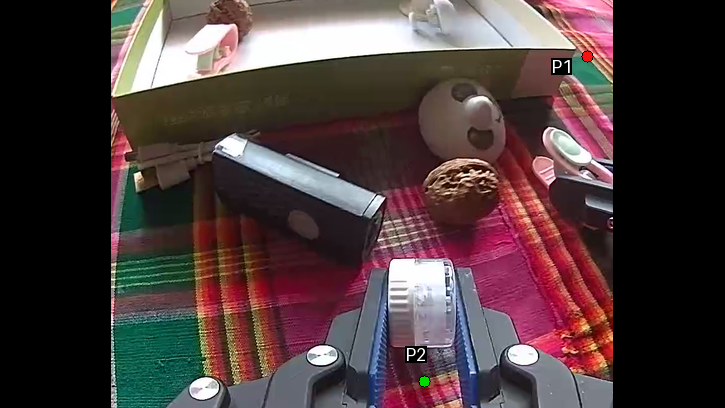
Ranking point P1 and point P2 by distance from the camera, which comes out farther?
point P1

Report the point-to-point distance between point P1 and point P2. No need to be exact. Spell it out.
two hundred seventy-one millimetres

